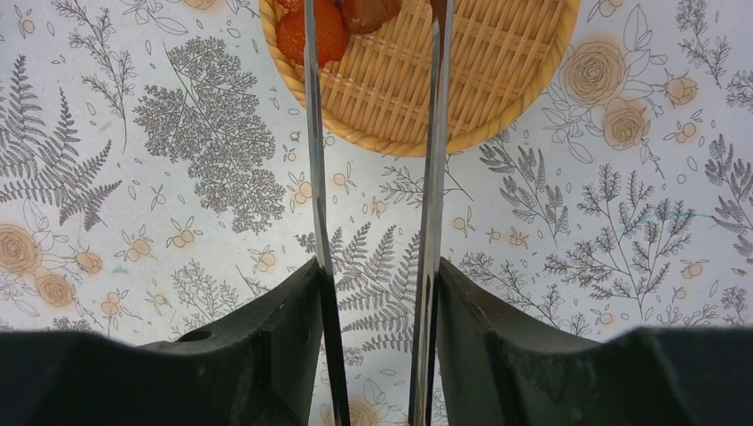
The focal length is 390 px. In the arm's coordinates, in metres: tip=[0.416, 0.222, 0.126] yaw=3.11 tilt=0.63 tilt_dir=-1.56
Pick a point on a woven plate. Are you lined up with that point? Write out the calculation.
Woven plate: at (511, 33)
Spot straight below the gripper: (384, 201)
Error right in the image ≈ 0.074 m
Error up in the image ≈ 0.104 m
Image right, in the arm's axes = (cos(yaw), sin(yaw)) = (cos(3.11), sin(3.11)) = (-1.000, 0.032)
Image up, in the arm's axes = (-sin(yaw), cos(yaw)) = (-0.032, -1.000)
Move = error right · image right + error up · image up = 0.074 · (-1.000, 0.032) + 0.104 · (-0.032, -1.000) = (-0.077, -0.102) m
Goal = tip + move = (0.416, 0.222) + (-0.077, -0.102) = (0.339, 0.120) m
Distance to move = √((-0.077)² + (-0.102)²) = 0.128 m
Lined up (within 0.02 m)? 0.128 ≥ 0.02, so no
